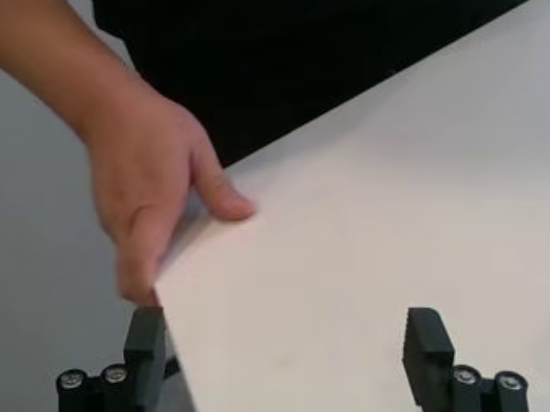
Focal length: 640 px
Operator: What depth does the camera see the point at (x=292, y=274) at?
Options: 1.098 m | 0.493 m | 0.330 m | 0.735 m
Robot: 0.330 m
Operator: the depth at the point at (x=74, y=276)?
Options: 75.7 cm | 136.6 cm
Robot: 136.6 cm
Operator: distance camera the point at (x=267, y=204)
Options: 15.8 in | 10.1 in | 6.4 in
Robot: 15.8 in
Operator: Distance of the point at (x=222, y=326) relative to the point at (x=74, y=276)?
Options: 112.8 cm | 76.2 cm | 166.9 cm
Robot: 112.8 cm
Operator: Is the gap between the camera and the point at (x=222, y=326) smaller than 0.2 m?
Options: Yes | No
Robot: No
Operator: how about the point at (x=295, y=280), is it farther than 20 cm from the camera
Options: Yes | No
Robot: Yes
